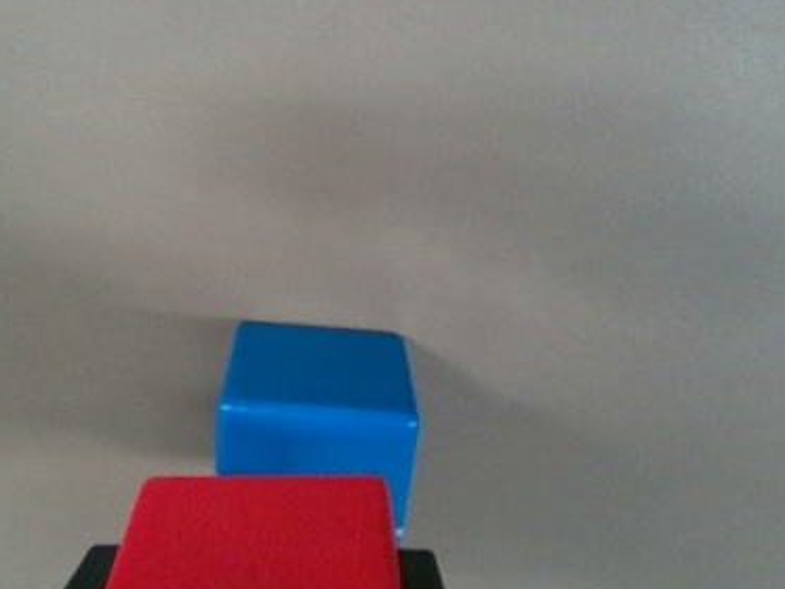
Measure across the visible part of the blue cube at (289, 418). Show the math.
Actual size ~ 5.0 cm
Edge pixels: (217, 408), (417, 437)
Apparent size = sqrt((417 - 217)**2 + (437 - 408)**2) = 202 px
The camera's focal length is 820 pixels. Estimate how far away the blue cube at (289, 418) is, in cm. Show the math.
Distance from the camera = focal length * actual size / apparent size = 820 * 5.0 / 202 = 20.3 cm
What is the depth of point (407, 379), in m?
0.22
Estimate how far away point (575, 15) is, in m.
0.21
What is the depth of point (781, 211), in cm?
22.8
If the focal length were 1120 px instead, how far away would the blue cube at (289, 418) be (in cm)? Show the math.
Distance from the camera = focal length * actual size / apparent size = 1120 * 5.0 / 202 = 27.7 cm
